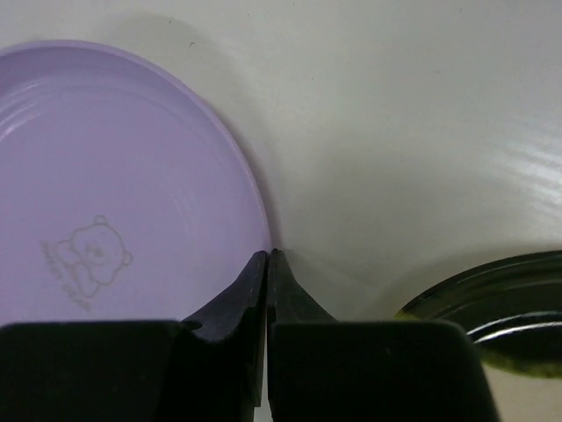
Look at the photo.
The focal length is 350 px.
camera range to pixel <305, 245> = 145 millimeters.
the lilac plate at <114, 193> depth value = 163 millimeters.
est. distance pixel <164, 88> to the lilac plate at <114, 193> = 54 millimeters.
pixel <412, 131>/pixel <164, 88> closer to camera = Pixel <412, 131>.
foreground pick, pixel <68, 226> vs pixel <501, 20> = Pixel <501, 20>.
